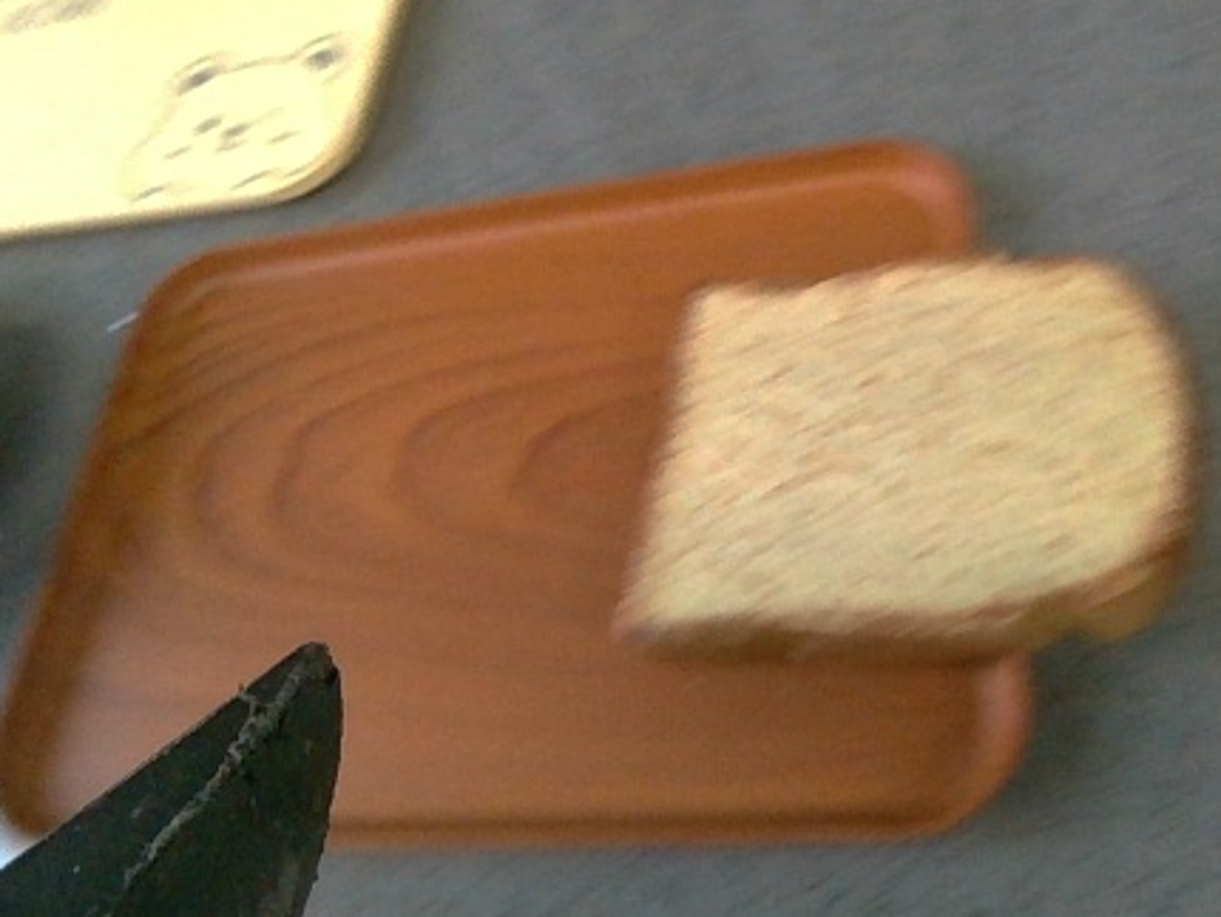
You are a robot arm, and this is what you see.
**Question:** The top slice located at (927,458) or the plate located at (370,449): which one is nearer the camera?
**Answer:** the top slice

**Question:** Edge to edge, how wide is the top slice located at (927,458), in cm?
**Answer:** 14.0 centimeters

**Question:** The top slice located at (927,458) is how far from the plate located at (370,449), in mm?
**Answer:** 187 millimeters

